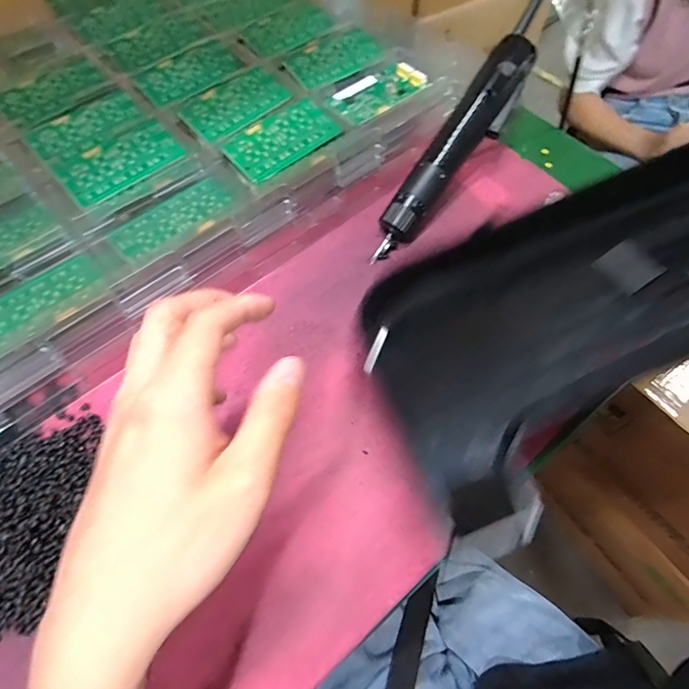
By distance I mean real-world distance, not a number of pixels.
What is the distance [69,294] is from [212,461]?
223mm

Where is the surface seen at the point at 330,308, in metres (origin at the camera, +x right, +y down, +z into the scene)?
(-0.012, -0.029, 0.367)

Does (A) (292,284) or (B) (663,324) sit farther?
(A) (292,284)

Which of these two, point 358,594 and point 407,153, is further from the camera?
point 407,153

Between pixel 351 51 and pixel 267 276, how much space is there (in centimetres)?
25.4

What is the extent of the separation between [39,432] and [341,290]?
0.243m

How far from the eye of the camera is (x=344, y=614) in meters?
0.266

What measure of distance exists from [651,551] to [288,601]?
776 millimetres

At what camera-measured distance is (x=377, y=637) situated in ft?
1.311

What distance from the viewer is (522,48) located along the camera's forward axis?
0.382 metres

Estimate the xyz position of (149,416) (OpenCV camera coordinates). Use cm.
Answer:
(-7.0, 2.6, 16.4)

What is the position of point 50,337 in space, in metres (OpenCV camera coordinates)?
(-0.198, -0.005, 0.305)

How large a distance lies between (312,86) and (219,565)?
1.398 ft

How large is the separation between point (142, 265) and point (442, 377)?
0.761ft

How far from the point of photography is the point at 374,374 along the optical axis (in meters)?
0.333

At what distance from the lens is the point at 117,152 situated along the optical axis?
1.236 ft

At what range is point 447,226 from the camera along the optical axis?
41.2cm

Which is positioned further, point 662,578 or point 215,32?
point 662,578

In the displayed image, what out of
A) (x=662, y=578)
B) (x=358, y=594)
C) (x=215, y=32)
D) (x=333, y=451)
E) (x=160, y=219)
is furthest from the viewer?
(x=662, y=578)

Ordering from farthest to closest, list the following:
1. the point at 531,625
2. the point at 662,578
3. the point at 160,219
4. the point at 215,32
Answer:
the point at 662,578 > the point at 215,32 > the point at 531,625 > the point at 160,219

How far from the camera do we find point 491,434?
0.281m

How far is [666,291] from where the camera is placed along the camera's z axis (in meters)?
0.305

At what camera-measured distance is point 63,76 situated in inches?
16.81
